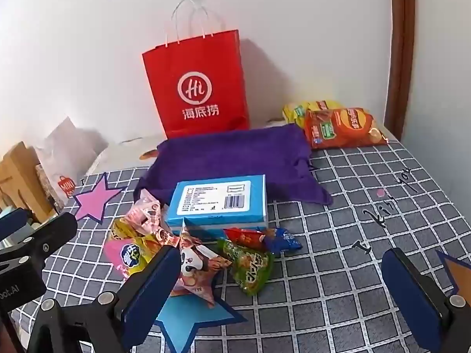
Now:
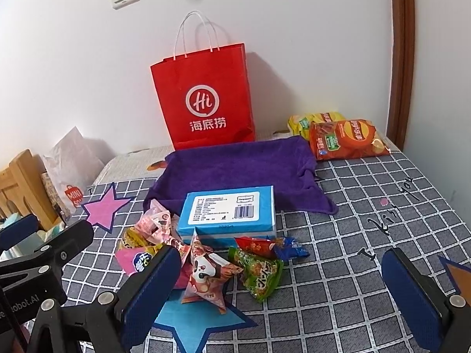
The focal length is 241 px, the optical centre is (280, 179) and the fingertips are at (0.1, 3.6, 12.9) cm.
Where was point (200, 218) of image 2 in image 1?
[189, 209]
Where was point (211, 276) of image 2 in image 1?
[199, 269]
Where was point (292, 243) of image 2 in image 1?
[284, 234]
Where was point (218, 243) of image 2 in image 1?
[207, 234]
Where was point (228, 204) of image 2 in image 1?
[218, 194]
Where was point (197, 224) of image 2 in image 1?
[186, 214]
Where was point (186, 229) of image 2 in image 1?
[175, 219]
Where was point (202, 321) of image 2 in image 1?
[190, 316]
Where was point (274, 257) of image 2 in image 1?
[265, 249]
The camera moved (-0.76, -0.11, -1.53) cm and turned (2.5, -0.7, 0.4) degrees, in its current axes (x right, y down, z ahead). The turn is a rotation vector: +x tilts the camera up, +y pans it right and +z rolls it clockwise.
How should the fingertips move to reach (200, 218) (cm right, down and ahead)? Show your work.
Match in image 1: (189, 209)
Lens distortion: small
Corrected for the turn = (189, 209) rotated by (-2.5, 0.7, -0.4) degrees = (192, 220)
Disparity in x = 192 − 200 = -8 px, too small to triangulate
Depth by eye ≈ 35.9 cm
Right of the camera ≈ -12.6 cm
Down from the camera ≈ 6.2 cm
From the fingertips = (right, down, depth) − fingertips = (-12.6, 6.2, 35.9) − (0.1, 3.6, 12.9) = (-12.7, 2.6, 23.0) cm
Between the fingers? no
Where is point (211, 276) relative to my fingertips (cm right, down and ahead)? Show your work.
Match in image 1: (199, 269)
Lens distortion: too large to triangulate
Depth by eye ≈ 27.0 cm
Right of the camera ≈ -8.5 cm
Down from the camera ≈ 12.0 cm
From the fingertips = (right, down, depth) − fingertips = (-8.5, 12.0, 27.0) − (0.1, 3.6, 12.9) = (-8.6, 8.4, 14.1) cm
Between the fingers? no
